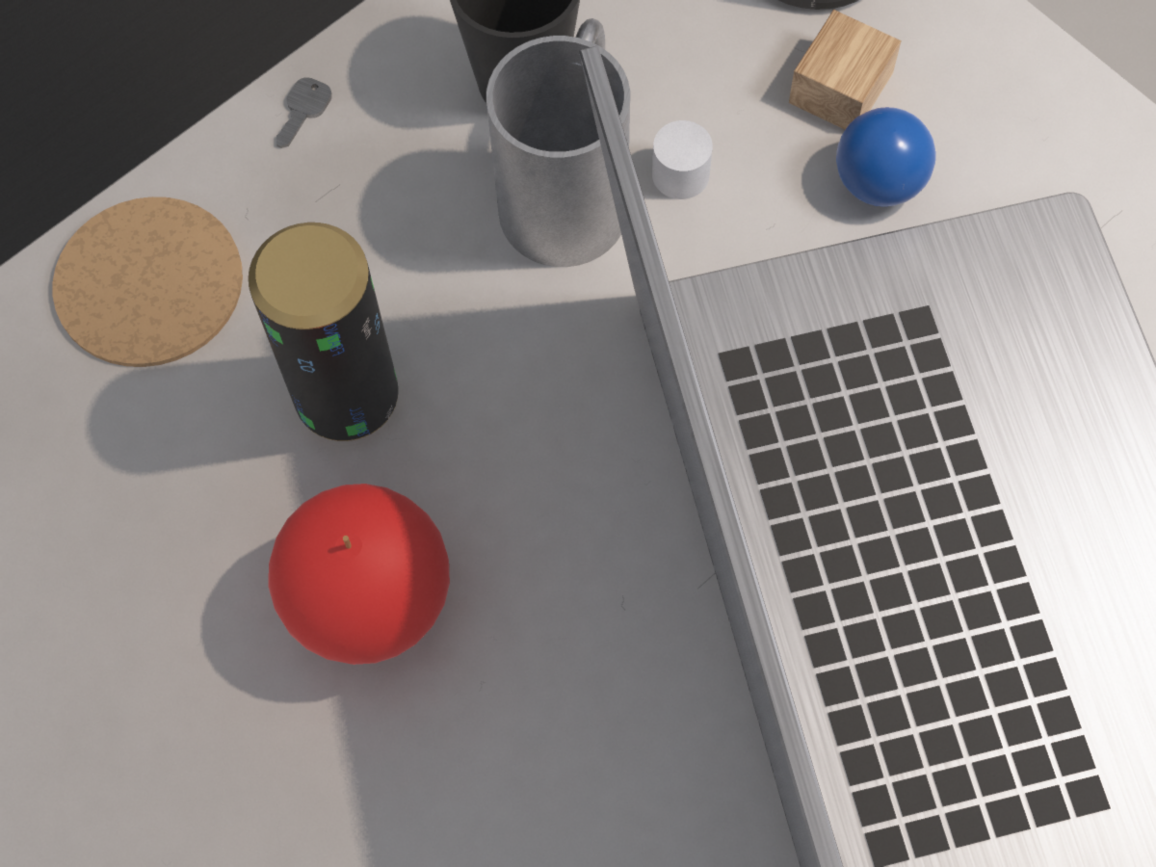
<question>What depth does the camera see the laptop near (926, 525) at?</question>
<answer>That's 863 millimeters.</answer>
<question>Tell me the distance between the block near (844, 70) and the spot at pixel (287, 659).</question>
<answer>Approximately 419 millimeters.</answer>
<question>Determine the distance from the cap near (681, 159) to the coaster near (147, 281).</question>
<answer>I get 284 millimeters.</answer>
